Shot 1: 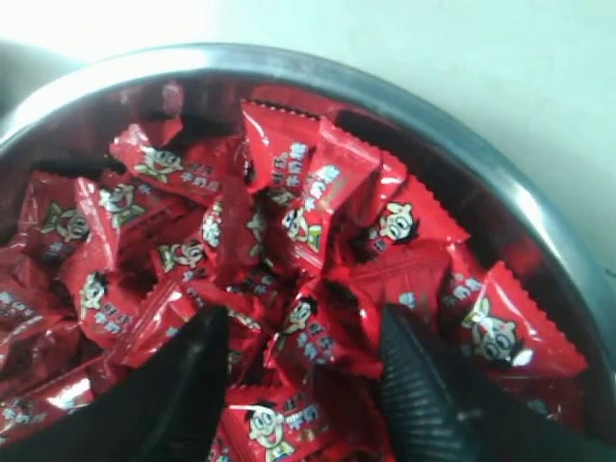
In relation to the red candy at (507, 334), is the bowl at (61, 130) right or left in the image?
left
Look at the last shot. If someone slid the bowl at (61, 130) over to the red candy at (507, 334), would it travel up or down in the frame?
down
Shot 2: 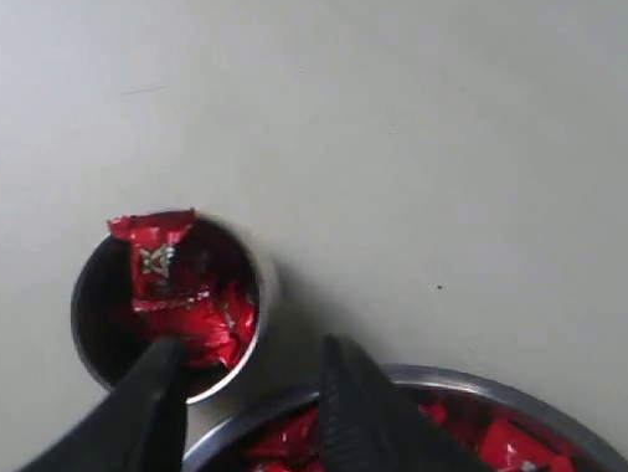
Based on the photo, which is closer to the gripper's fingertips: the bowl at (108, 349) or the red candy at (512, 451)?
the bowl
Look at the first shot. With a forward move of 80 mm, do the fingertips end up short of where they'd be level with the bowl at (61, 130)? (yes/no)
no
